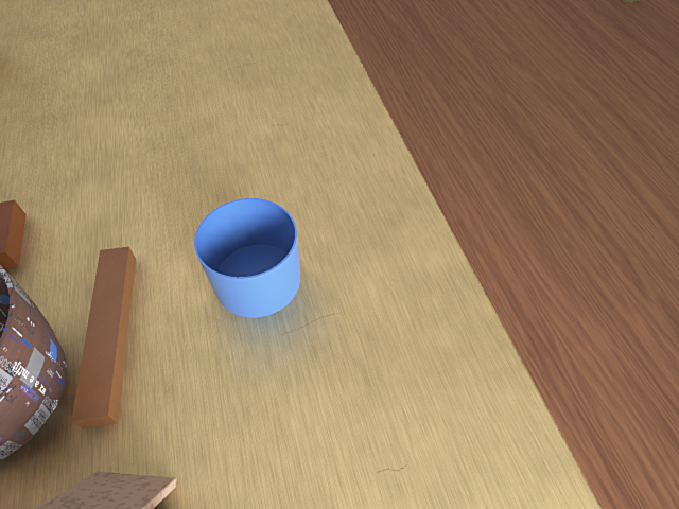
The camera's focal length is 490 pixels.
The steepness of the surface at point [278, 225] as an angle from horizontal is 88°.
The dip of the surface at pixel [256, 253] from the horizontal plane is 0°.
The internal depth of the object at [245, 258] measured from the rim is 47 mm.
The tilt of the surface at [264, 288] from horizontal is 88°.
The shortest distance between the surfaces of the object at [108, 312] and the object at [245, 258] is 56 mm.
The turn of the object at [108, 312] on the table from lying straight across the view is 81°.
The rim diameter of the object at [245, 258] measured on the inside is 62 mm.
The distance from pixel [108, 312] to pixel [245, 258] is 96 mm.
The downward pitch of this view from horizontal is 54°.
